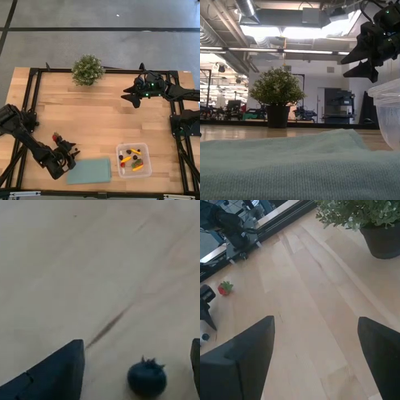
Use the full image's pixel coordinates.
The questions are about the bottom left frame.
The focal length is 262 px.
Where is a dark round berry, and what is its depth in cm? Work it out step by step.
Location: (147, 377)
Opposite edges: (133, 392), (161, 364)
Size in pixels = sqrt((161 - 133)**2 + (392 - 364)**2) = 40 px
Real size ~ 1.8 cm
Depth = focal length * real size / size in pixels = 262 * 1.8 / 40 = 11.8 cm
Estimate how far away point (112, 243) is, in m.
0.174
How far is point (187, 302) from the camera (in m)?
0.153
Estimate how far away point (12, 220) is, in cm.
17.6
